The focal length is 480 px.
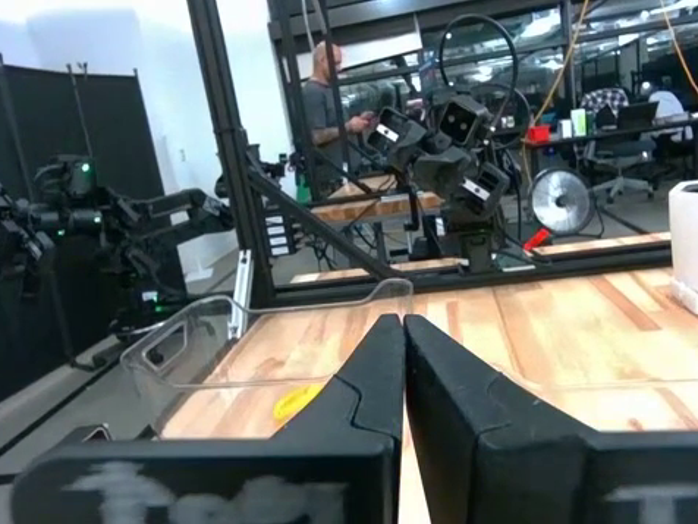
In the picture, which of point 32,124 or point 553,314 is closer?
point 553,314

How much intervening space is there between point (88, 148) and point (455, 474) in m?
3.304

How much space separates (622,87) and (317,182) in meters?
3.326

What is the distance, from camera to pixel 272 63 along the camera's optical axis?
395.4 cm

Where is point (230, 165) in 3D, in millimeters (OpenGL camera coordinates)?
(-183, 151, -750)

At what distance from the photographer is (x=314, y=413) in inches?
2.50

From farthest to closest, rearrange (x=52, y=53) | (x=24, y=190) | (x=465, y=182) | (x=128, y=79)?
1. (x=128, y=79)
2. (x=52, y=53)
3. (x=24, y=190)
4. (x=465, y=182)

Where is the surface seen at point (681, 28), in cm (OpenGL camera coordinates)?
(284.6, 199.5, -393.8)

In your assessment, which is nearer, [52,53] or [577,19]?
[52,53]

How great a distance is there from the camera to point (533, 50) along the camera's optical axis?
158.42 inches

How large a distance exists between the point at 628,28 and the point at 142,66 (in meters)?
3.967

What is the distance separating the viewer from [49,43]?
294.1 cm

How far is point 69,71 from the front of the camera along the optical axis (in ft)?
9.382

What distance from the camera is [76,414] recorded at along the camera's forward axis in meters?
2.329

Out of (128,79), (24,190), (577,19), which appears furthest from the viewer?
(577,19)

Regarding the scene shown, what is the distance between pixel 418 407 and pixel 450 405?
19 millimetres

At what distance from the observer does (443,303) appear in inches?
27.95

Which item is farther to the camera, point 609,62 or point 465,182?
point 609,62

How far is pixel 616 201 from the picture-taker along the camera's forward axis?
172.21 inches

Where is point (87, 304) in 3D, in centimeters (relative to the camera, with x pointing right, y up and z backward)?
(-158.8, -25.9, -294.3)

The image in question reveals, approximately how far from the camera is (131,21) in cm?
334.2

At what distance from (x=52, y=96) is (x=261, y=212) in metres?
2.593

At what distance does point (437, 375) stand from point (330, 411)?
0.069 feet
